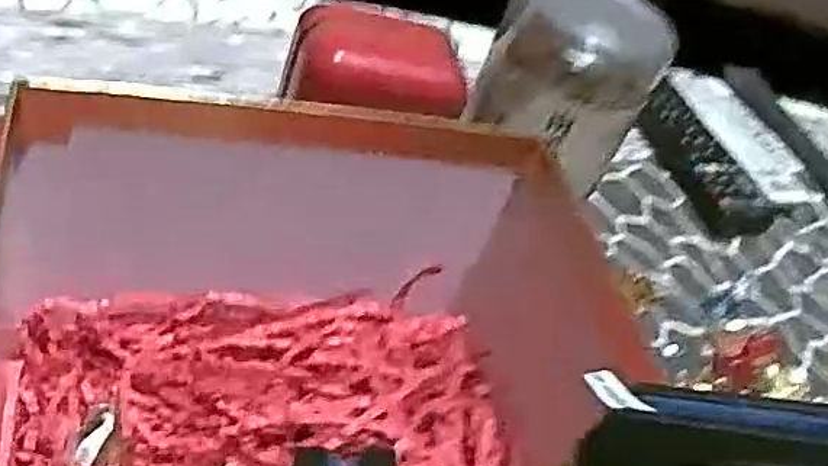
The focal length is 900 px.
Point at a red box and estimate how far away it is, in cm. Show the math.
Position in the image: (371, 60)
Edge pixels: (291, 48), (460, 68)
Apparent size = √((460 − 291)² + (68 − 48)²) = 170 px
Actual size ≈ 7.7 cm
Distance = focal length × actual size / apparent size = 900 × 7.7 / 170 = 40.8 cm
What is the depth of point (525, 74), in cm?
41.1
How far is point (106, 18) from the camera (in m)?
0.482
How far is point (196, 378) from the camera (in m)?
0.269
